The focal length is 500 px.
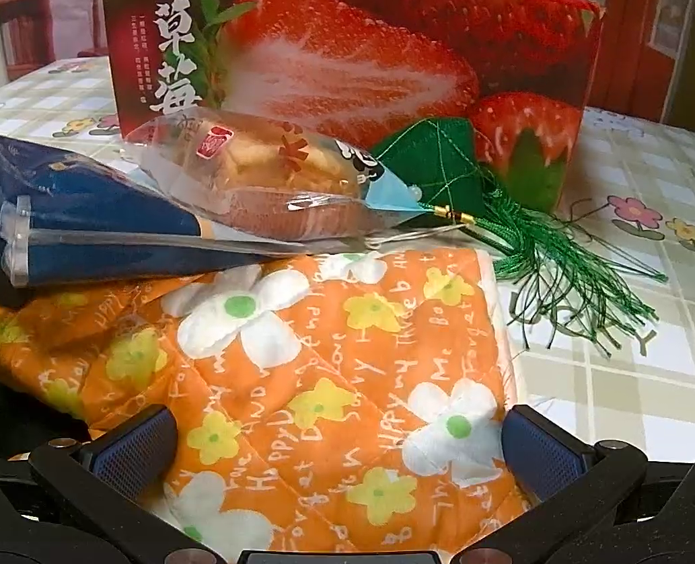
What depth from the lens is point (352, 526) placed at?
0.125m

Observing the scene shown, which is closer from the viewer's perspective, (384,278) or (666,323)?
(384,278)

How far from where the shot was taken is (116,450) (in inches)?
3.87

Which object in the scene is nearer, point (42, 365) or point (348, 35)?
point (42, 365)

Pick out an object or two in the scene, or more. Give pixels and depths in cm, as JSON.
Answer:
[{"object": "orange flowered quilted cloth", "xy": [336, 338], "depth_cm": 17.3}, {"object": "green tasselled sachet", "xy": [430, 163], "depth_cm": 24.3}]

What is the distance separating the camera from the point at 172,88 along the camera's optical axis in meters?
0.310

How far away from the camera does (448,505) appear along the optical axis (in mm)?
128

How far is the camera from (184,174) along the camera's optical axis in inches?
8.11

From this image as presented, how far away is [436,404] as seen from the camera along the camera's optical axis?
153mm

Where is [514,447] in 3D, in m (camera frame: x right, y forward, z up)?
(0.046, 0.129, -0.045)

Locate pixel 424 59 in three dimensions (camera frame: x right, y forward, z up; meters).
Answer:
(0.043, 0.258, 0.123)

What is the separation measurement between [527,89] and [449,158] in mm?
67

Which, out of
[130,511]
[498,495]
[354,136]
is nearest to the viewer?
[130,511]

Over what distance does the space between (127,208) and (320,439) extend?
0.104m

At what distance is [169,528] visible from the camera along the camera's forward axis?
2.46 inches

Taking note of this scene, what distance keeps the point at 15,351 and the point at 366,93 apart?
0.744 ft

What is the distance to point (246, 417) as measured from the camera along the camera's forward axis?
150 millimetres

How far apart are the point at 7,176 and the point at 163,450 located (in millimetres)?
112
